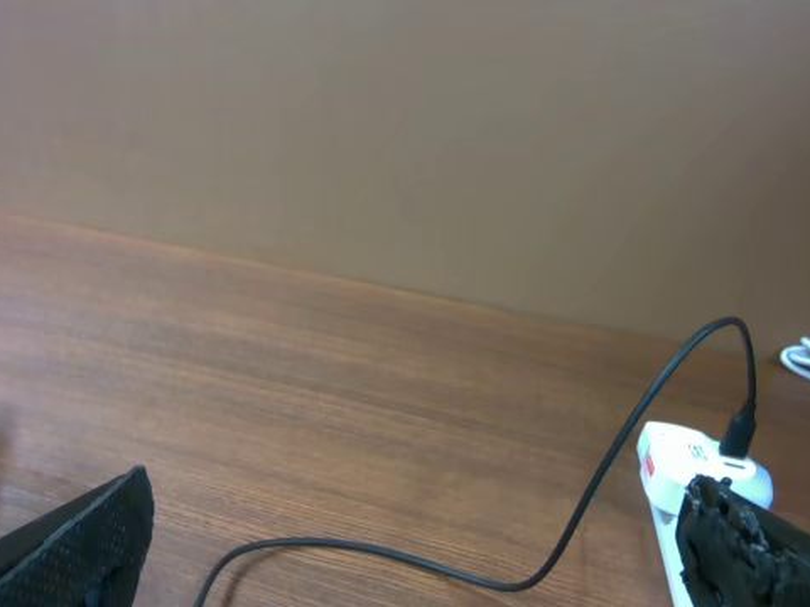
Query: Suppose you stand behind the camera facing the same way. Which shoulder, right or left, is the white adapter at x=679, y=454 closer to?
(A) left (B) right
Result: B
Query: If the white adapter at x=679, y=454 were moved to the opposite side of the gripper, would it then be to the right of the gripper from the camera's view?
(A) no (B) yes
Result: A
